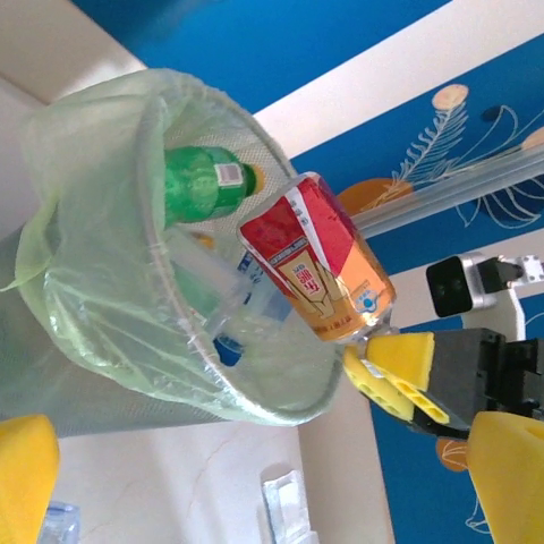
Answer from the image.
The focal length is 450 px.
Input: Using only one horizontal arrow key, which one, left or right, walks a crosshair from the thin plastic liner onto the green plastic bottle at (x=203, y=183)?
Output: right
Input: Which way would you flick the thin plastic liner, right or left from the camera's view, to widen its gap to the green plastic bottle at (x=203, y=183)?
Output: left
